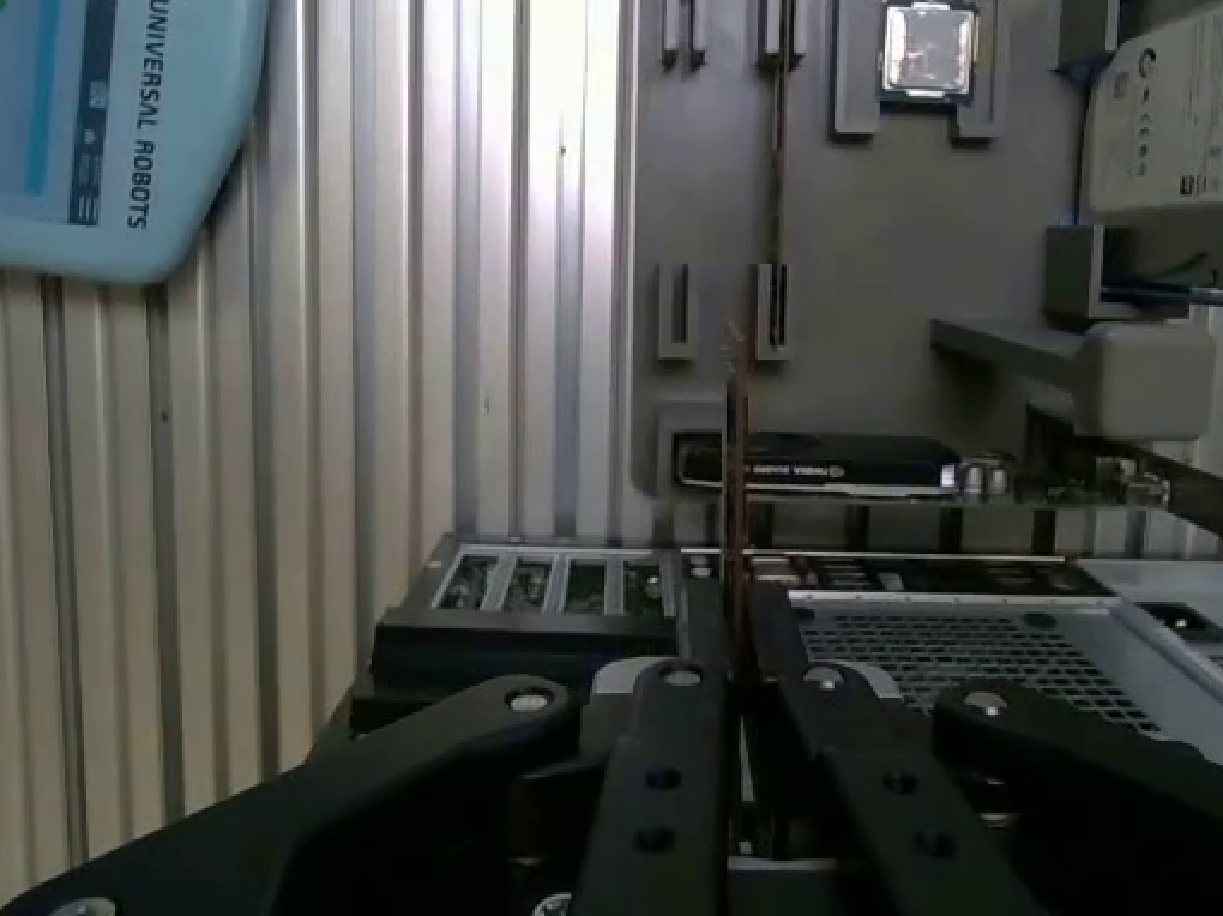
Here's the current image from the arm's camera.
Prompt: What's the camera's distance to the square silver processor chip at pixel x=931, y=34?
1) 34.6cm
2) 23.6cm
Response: 1) 34.6cm

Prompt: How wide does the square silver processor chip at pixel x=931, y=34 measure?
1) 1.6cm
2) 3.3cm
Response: 2) 3.3cm

